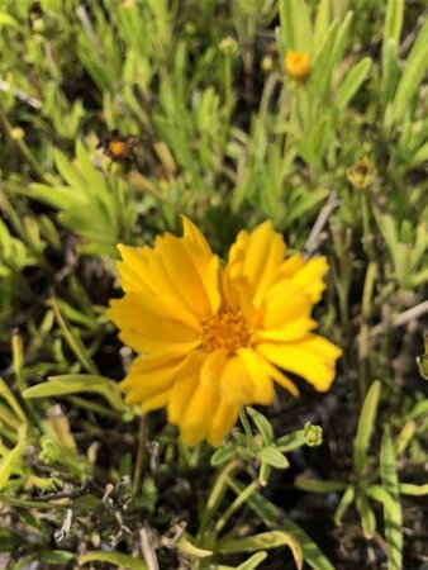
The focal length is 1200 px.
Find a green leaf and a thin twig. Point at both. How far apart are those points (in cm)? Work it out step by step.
Green leaf: pixel (79, 388), depth ≈ 32.6 cm
Thin twig: pixel (321, 223), depth ≈ 38.9 cm
Offset across the image ≈ 8.6 cm
Depth offset = 38.9 - 32.6 = 6.3 cm
Distance = √(offset across the image² + depth offset²) = √(8.6² + 6.3²) = 10.7 cm
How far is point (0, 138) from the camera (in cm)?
43.1
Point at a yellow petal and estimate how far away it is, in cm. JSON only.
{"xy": [151, 323], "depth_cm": 28.5}
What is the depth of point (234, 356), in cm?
29.1
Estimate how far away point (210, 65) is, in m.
0.443
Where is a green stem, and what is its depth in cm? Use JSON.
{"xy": [234, 507], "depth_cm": 34.4}
